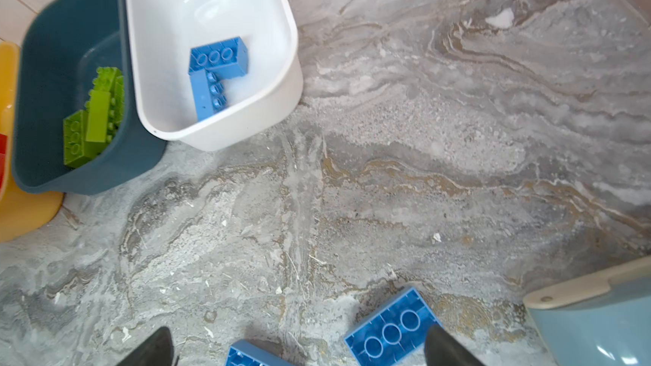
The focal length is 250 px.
Q1. Suppose the light blue lego near (220,57) and the skewed blue lego near (389,334) swapped positions. From the camera's view, which side of the skewed blue lego near (389,334) would the light blue lego near (220,57) sit on, right or left?
A1. Right

Q2. If the gripper must move toward the skewed blue lego near (389,334), should it shift right or left in this view?
A2. Right

Q3. To centre the white tub near (188,10) in the next shot, should the wrist yaw right or left?
A3. Left

